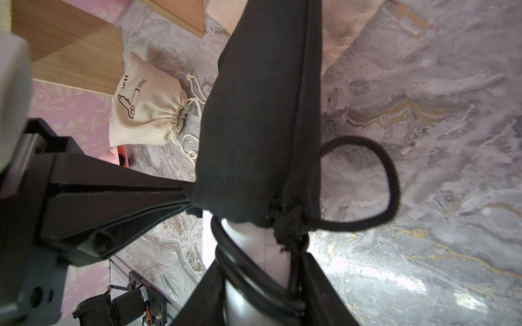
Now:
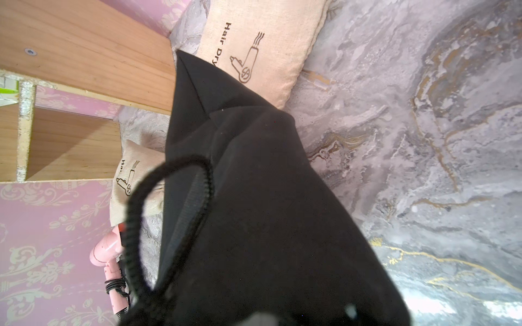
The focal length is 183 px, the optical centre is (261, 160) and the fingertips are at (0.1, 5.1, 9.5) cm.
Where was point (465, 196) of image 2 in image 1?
out of view
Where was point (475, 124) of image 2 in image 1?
out of view
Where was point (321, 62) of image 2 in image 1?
out of view
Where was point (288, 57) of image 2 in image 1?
out of view
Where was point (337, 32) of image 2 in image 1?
out of view
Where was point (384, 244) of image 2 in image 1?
[429, 238]
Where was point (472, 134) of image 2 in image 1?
out of view
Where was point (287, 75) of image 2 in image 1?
[367, 2]
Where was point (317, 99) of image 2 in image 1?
[397, 47]
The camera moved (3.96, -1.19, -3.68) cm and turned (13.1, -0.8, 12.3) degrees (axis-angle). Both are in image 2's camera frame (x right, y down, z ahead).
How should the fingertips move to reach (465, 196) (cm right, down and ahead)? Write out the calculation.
In image 1: out of view, so can't triangulate
Estimated depth ≈ 14.3 cm
Right of the camera = (x - centre x) · depth / focal length = (465 - 261) · 14.3 / 183 = 15.9 cm
Down from the camera = (y - centre y) · depth / focal length = (196 - 160) · 14.3 / 183 = 2.8 cm
From the fingertips = (right, down, depth) - fingertips = (15.9, 2.8, 14.3) - (0.1, 5.1, 9.5) = (15.8, -2.3, 4.8) cm
Would the fingertips close on that exact spot? no
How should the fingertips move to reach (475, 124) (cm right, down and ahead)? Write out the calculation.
In image 1: out of view, so can't triangulate
Estimated depth ≈ 14.1 cm
Right of the camera ≈ 16.6 cm
Down from the camera ≈ -2.5 cm
From the fingertips = (right, down, depth) - fingertips = (16.6, -2.5, 14.1) - (0.1, 5.1, 9.5) = (16.5, -7.6, 4.6) cm
Would the fingertips close on that exact spot? no
